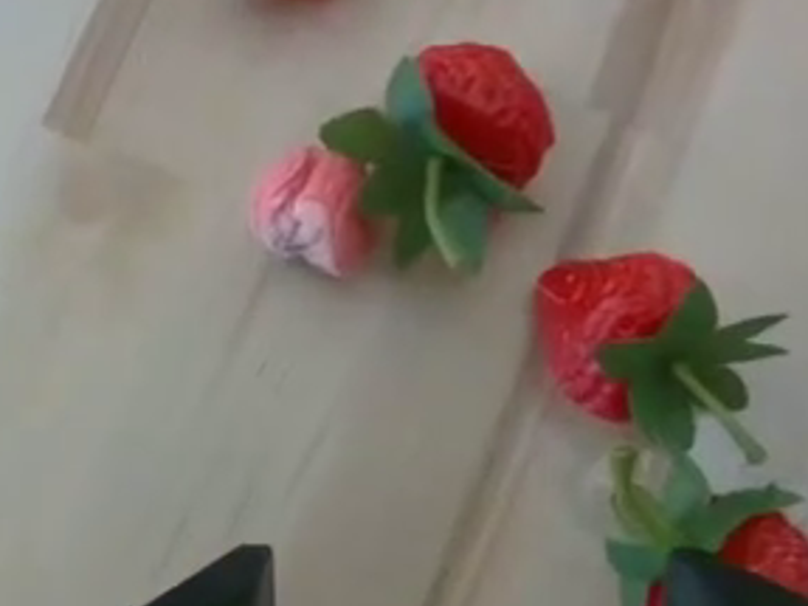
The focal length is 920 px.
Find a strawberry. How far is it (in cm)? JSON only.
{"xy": [451, 147], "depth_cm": 16.6}
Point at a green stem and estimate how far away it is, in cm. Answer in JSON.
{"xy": [682, 373], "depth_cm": 16.4}
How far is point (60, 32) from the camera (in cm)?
20.4
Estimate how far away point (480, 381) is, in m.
0.189
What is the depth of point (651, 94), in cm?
19.3
